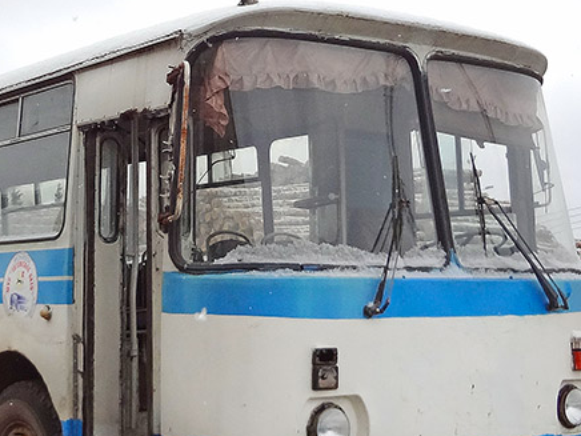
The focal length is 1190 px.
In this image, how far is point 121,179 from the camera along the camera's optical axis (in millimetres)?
6134

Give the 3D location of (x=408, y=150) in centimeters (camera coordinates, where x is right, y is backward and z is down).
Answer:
(55, -565, -32)

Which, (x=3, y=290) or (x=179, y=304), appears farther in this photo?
(x=3, y=290)

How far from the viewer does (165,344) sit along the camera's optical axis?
17.9 ft

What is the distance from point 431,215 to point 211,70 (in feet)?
4.03

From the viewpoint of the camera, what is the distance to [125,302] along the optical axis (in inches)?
237

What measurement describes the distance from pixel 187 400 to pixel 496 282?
61.7 inches

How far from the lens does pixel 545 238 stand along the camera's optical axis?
6237mm

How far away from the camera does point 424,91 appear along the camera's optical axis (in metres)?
5.80

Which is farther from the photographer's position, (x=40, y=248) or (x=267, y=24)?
(x=40, y=248)

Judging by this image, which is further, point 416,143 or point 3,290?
point 3,290

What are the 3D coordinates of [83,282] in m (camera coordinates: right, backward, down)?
(-1.08, -6.14, 0.33)

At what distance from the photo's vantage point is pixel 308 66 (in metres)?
5.49

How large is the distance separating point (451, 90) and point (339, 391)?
1732 mm

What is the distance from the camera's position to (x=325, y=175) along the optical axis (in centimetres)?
539

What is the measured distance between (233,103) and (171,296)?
925 millimetres

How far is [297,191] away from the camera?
5.32m

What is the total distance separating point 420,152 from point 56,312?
210cm

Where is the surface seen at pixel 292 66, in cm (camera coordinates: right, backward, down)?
(1, -546, -69)

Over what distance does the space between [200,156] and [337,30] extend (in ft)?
2.95

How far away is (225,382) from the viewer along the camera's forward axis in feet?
16.7
